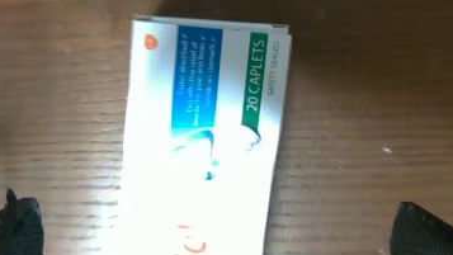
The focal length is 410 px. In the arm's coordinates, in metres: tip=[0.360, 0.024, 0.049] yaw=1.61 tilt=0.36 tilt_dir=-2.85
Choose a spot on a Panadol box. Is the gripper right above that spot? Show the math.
Panadol box: pixel (203, 117)
Where the gripper would land: (232, 160)
Offset right in the picture ≈ -0.006 m
Offset up in the picture ≈ 0.022 m
Picture right, in the arm's axes = (cos(yaw), sin(yaw)) = (cos(1.61), sin(1.61)) = (-0.039, 0.999)
Picture up, in the arm's axes = (-sin(yaw), cos(yaw)) = (-0.999, -0.039)
Move = offset right · picture right + offset up · picture up = -0.006 · (-0.039, 0.999) + 0.022 · (-0.999, -0.039) = (-0.022, -0.007) m
Goal = tip + move = (0.360, 0.024) + (-0.022, -0.007) = (0.338, 0.017) m
Distance to move = √((-0.022)² + (-0.007)²) = 0.023 m
Lined up (within 0.02 m)? 0.023 ≥ 0.02, so no
